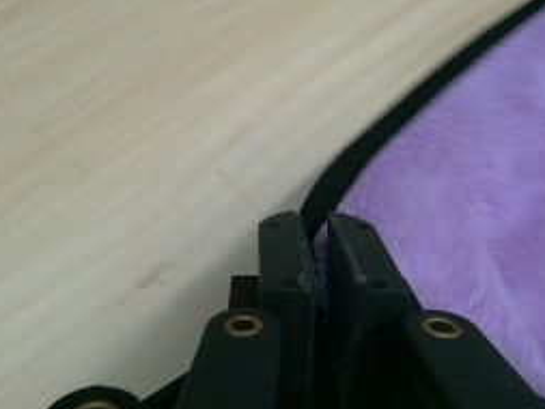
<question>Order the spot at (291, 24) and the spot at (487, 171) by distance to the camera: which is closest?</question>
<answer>spot at (487, 171)</answer>
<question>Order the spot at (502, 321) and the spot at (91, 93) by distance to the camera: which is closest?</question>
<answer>spot at (502, 321)</answer>
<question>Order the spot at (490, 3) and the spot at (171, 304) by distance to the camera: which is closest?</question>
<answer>spot at (171, 304)</answer>
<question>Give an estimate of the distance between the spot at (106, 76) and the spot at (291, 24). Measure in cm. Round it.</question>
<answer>9</answer>
